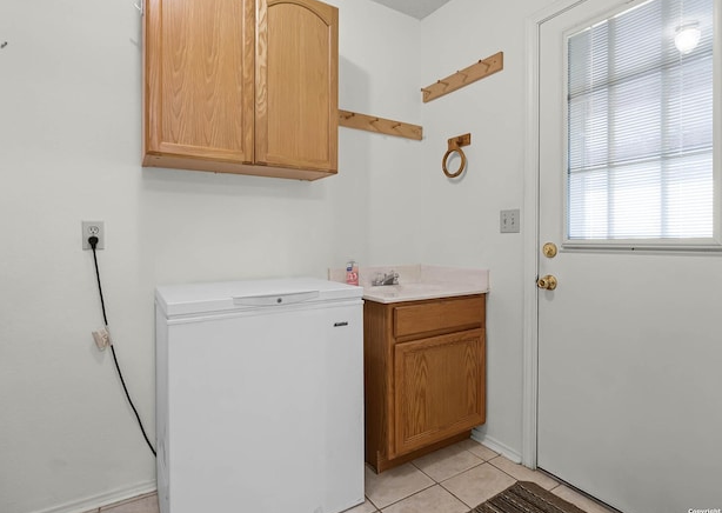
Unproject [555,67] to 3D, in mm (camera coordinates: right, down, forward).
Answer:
(913, -885, 1853)

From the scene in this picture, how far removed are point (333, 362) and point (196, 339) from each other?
540 millimetres

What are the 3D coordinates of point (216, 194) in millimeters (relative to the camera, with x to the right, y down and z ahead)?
(-707, -303, 1954)

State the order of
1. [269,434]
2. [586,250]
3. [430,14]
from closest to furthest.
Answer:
[269,434] → [586,250] → [430,14]

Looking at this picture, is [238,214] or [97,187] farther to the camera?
[238,214]

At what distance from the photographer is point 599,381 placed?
171 centimetres

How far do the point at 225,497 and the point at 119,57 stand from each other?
6.00ft

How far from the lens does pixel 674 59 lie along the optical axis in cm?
148

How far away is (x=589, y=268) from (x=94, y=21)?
2363mm

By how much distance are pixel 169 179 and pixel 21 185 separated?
53 cm

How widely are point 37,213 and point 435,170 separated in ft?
6.68

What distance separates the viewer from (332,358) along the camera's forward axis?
1616mm

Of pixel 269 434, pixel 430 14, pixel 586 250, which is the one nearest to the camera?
pixel 269 434

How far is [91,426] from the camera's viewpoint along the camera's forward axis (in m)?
1.70

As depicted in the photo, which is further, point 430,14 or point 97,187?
point 430,14

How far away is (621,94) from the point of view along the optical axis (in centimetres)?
164

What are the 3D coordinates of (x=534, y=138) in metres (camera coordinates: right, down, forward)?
(0.85, -0.58, 1.93)

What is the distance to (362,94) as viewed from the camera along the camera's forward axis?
2406 mm

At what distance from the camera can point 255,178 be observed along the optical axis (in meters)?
2.06

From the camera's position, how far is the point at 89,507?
5.56 ft

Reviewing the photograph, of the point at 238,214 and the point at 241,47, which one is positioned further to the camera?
the point at 238,214

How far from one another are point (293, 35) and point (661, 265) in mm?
1803

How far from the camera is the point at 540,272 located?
75.8 inches
